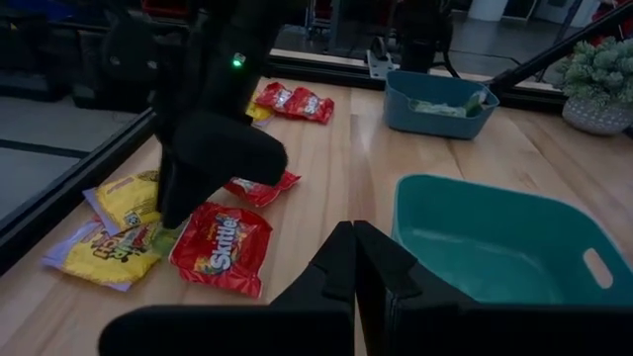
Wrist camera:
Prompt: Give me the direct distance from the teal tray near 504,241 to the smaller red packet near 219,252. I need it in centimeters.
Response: Approximately 24.6 cm

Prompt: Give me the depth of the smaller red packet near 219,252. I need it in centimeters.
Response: Approximately 23.8 cm

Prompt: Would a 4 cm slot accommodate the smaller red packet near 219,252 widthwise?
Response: Nope

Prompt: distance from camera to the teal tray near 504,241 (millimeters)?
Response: Approximately 286 mm

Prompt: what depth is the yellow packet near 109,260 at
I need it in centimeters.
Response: Approximately 23.5 cm

